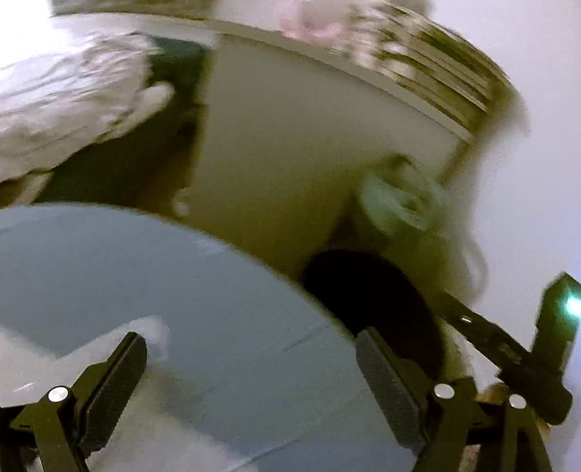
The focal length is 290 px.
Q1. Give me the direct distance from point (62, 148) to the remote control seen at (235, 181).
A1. remote control not visible

Q2. I'd like the distance from the camera to point (470, 170).
A2. approximately 581 mm

